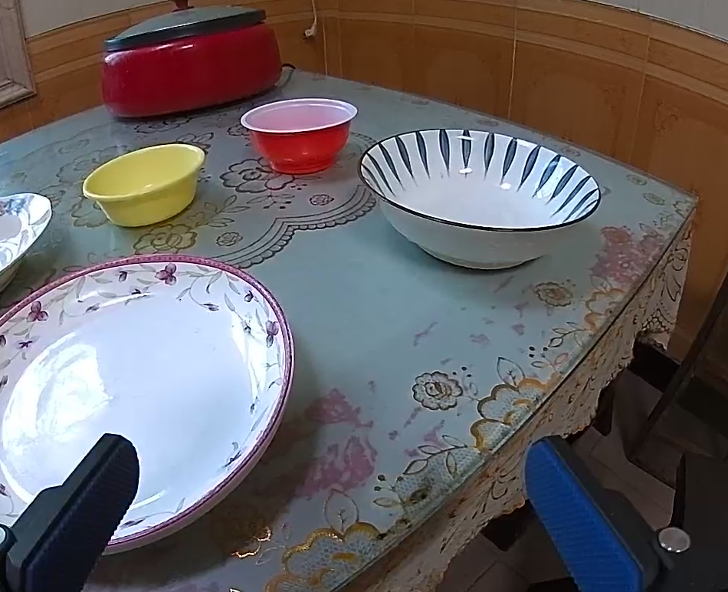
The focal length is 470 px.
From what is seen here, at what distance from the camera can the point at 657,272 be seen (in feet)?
1.153

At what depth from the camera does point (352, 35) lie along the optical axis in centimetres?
159.5

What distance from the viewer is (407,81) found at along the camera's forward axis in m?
1.525

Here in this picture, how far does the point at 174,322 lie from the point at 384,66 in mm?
1555

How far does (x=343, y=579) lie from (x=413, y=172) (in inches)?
12.40

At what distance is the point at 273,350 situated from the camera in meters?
0.239

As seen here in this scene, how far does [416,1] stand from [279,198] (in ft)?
4.223

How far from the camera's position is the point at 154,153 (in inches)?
16.79

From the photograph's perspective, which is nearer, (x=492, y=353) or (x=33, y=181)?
(x=492, y=353)

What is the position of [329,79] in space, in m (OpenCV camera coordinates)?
(-0.058, -0.400, 0.806)

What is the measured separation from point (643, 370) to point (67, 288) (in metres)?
1.478

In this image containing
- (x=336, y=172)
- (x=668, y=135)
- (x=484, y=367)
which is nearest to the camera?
(x=484, y=367)

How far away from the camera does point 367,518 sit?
18.8 centimetres

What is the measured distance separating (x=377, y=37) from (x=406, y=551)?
1.686 metres

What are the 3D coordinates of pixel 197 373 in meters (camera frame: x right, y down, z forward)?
(-0.090, 0.042, 0.242)

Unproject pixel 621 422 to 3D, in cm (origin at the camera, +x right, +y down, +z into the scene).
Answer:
(73.3, 35.2, 115.9)

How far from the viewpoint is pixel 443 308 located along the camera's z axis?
29.7 centimetres

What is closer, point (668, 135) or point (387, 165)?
point (387, 165)

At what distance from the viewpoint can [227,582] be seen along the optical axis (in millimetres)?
162

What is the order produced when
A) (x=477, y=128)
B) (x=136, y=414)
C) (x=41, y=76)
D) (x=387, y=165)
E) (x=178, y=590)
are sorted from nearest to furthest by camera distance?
(x=178, y=590) < (x=136, y=414) < (x=387, y=165) < (x=477, y=128) < (x=41, y=76)

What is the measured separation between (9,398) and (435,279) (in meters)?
0.287

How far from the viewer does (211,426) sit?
0.704 feet

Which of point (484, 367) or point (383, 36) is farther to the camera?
point (383, 36)
